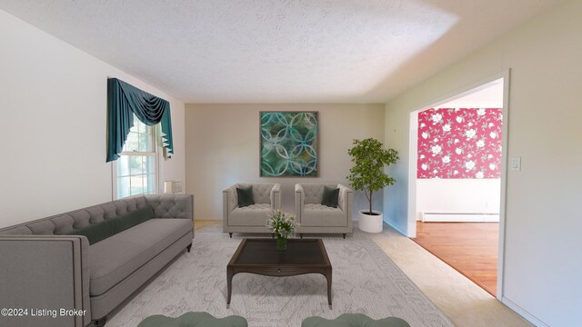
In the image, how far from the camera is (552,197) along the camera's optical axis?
1942 millimetres

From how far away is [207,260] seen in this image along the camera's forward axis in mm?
3311

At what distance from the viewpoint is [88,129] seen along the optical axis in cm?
293

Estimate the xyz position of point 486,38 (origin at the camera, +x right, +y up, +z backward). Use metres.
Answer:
(2.04, 1.30, -2.45)

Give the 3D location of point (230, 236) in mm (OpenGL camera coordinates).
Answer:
(-1086, -1315, -4223)

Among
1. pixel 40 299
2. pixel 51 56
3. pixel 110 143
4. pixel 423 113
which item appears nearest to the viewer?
pixel 40 299

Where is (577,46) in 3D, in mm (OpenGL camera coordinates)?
(2154, 877, -1765)

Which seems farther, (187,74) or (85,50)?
(187,74)

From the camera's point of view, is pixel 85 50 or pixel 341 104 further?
pixel 341 104

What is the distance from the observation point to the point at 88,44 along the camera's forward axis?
2.66 m

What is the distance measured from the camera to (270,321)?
2.10 metres

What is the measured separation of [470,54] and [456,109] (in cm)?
296

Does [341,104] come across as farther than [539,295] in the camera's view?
Yes

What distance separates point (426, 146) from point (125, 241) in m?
5.73

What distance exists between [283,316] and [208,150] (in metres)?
4.11

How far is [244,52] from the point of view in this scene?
2.78 m

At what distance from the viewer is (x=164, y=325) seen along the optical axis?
1359mm

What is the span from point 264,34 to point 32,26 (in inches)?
88.7

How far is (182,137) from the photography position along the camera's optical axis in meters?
5.33

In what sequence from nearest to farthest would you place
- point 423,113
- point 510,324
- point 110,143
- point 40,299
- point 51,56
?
point 40,299 → point 510,324 → point 51,56 → point 110,143 → point 423,113

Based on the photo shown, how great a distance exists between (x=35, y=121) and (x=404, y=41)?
151 inches

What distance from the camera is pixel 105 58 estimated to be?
3.03m

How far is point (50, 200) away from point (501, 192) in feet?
15.4
